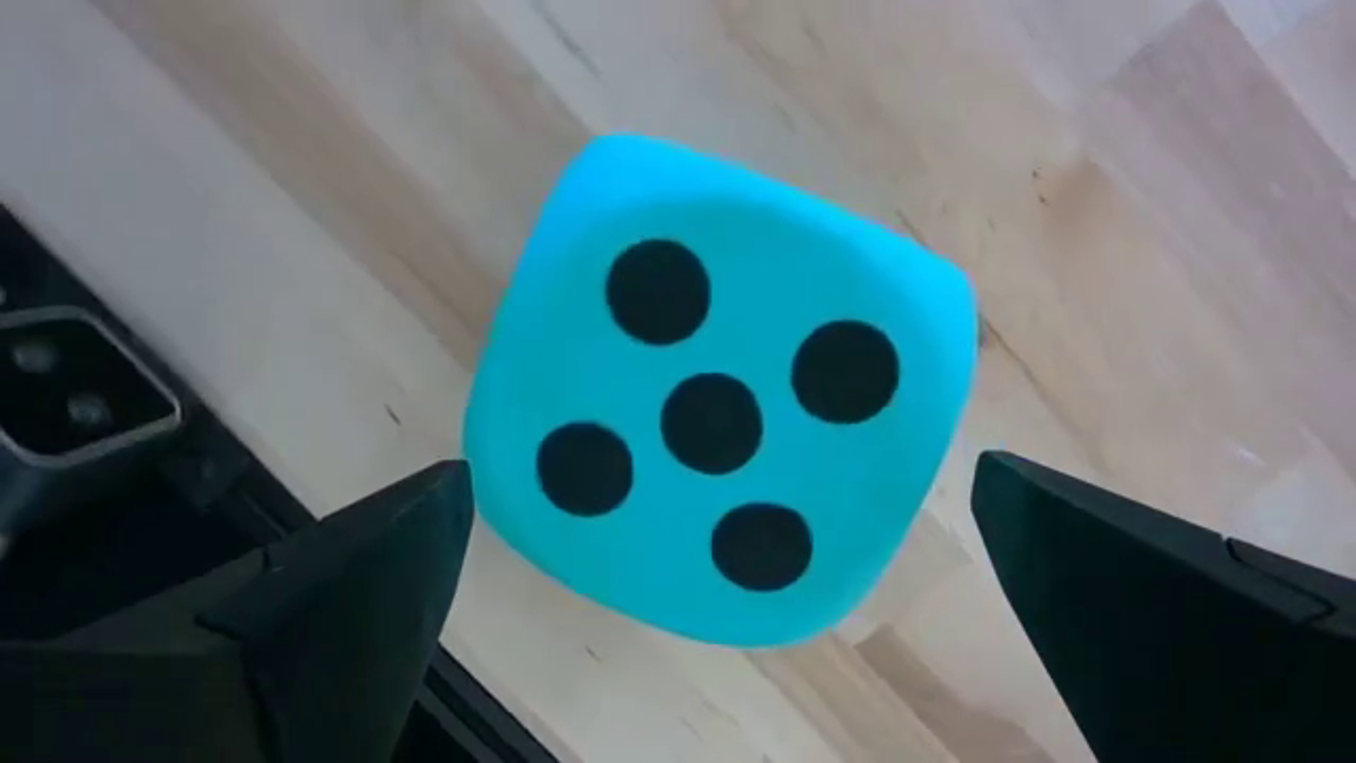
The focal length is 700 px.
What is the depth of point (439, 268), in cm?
19.7
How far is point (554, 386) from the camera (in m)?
0.12
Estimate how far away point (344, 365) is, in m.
0.20
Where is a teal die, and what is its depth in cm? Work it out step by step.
Pixel: (710, 427)
Endpoints: (500, 310), (925, 496)
Apparent size = sqrt((925 - 500)**2 + (496 - 310)**2) = 464 px
True size ~ 8.0 cm
Distance from the camera = focal length * true size / apparent size = 700 * 8.0 / 464 = 12.1 cm
